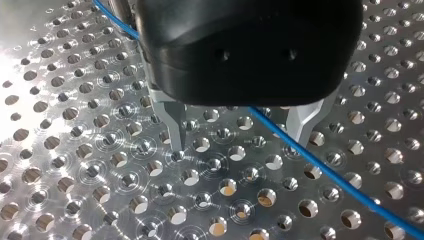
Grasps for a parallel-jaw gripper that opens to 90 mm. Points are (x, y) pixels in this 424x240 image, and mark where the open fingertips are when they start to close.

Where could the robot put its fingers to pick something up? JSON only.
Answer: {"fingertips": [[301, 187], [329, 151]]}

